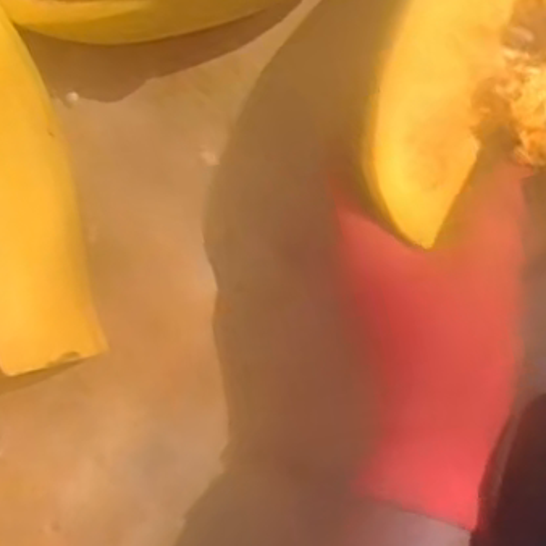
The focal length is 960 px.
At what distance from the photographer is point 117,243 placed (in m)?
0.46

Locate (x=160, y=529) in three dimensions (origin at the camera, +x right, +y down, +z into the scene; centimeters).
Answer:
(-5.2, 12.0, 44.8)

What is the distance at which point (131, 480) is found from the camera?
17.79 inches

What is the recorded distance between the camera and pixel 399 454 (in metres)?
0.33

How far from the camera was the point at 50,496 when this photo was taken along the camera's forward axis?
460 mm

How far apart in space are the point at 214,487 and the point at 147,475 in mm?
32

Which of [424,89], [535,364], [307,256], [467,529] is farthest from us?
[307,256]

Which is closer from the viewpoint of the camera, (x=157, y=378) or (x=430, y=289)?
(x=430, y=289)

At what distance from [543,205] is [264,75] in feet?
0.53

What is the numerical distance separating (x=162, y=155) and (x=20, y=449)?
157 millimetres

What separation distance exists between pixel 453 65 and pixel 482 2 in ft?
0.09

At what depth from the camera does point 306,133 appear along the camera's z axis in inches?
17.83

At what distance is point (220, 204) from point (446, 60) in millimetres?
138

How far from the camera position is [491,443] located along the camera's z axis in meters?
0.33

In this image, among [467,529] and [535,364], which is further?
[535,364]

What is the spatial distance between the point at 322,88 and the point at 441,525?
21.7 cm

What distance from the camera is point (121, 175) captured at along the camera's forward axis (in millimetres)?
462

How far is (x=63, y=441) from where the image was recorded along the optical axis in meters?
0.46

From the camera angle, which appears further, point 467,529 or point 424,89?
point 424,89

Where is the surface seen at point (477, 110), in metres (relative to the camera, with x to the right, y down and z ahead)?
(0.079, -0.062, 0.370)

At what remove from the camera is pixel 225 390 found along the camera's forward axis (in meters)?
0.45

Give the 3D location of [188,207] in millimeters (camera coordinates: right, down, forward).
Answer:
(-39, -30, 457)

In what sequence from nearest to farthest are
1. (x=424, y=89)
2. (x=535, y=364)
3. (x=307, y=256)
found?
(x=424, y=89) → (x=535, y=364) → (x=307, y=256)
